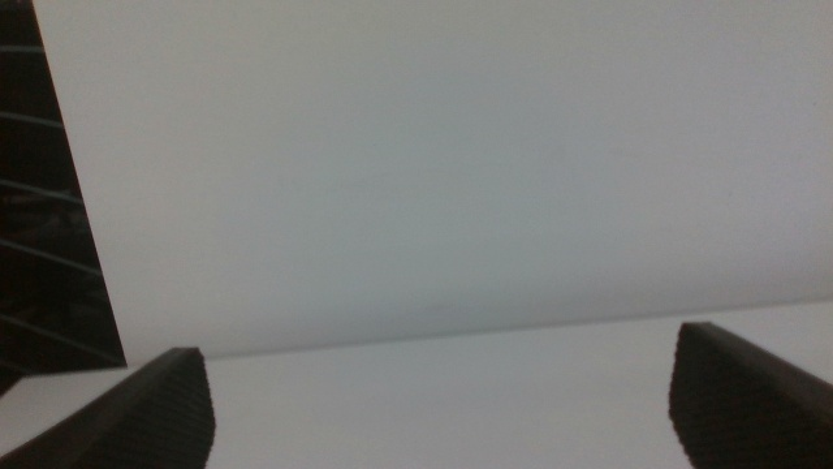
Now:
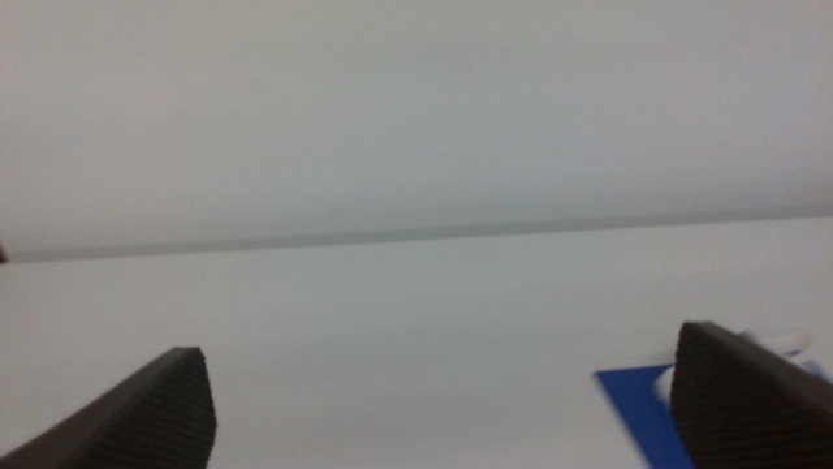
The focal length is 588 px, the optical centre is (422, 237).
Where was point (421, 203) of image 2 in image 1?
[512, 292]
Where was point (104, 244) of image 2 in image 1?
[205, 346]
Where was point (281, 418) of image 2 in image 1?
out of view
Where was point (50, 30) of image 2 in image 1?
[171, 142]
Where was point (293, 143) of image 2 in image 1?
[384, 235]
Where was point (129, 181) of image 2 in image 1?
[232, 281]
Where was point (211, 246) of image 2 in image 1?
[305, 346]
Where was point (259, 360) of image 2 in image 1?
[354, 440]
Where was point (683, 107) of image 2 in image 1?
[783, 175]
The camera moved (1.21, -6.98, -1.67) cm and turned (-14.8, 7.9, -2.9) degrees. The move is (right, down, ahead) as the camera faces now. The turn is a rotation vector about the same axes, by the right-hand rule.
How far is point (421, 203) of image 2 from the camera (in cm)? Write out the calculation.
In image 1: (512, 292)
Lens distortion: small
Without the rotation = (512, 292) rotated by (14.8, -7.9, 2.9) degrees = (431, 142)
Shift in y = 142 - 203 = -61 px
Pixels from centre = 142 - 237 = -95 px
Depth = (focal length * move down - pixels from centre * move ahead) / shift = (588 * (-6.98) - (-95) * (-1.67)) / (-61) = (-4104.24 - 158.65) / (-61) = -4262.89 / (-61) = 69.9 cm
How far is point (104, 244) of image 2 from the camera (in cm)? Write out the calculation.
In image 1: (205, 346)
Lens distortion: small
Without the rotation = (205, 346) rotated by (14.8, -7.9, 2.9) degrees = (109, 181)
Shift in y = 181 - 244 = -63 px
Pixels from centre = 181 - 237 = -56 px
Depth = (focal length * move down - pixels from centre * move ahead) / shift = (588 * (-6.98) - (-56) * (-1.67)) / (-63) = (-4104.24 - 93.52) / (-63) = -4197.76 / (-63) = 66.6 cm
